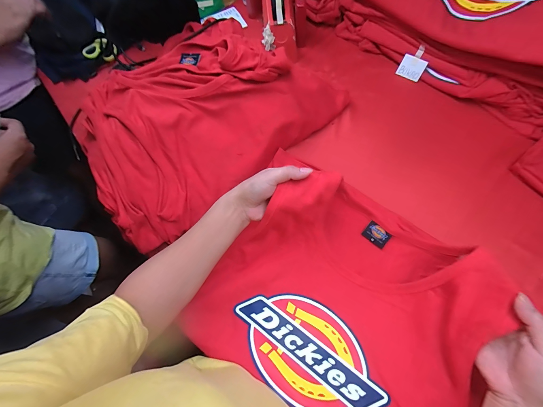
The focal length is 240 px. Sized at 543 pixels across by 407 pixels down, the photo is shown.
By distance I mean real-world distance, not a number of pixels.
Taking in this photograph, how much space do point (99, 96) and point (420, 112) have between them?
0.66 m

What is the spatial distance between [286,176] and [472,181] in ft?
1.24

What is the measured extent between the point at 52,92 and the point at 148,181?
489 mm

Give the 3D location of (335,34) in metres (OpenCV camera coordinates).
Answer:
(0.167, -0.445, 0.640)

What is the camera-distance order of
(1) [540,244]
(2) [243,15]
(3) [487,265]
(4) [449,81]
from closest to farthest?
(3) [487,265] < (1) [540,244] < (4) [449,81] < (2) [243,15]

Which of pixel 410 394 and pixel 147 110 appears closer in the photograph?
pixel 410 394

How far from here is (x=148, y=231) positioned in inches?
16.34

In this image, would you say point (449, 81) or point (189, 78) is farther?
point (449, 81)

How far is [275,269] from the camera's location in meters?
0.40

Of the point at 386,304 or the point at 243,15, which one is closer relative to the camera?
the point at 386,304

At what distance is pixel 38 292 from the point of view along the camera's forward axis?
1.730 feet

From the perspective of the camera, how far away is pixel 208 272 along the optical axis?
0.35 meters

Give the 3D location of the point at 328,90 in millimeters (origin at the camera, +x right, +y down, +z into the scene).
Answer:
(118, -235, 508)

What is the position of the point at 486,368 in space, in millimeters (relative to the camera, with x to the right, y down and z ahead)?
(248, 191, 282)

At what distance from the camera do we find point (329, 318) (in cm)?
37.3

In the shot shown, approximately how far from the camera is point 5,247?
1.511ft

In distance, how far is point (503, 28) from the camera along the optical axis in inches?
16.42

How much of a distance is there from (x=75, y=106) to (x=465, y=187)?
87.0 cm

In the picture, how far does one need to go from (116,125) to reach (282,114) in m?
0.30

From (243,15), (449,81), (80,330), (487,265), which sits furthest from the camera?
(243,15)

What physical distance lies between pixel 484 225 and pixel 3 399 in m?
0.60

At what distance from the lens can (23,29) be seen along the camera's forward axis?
1.998 feet

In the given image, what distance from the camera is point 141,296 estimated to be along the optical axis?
30.4 centimetres
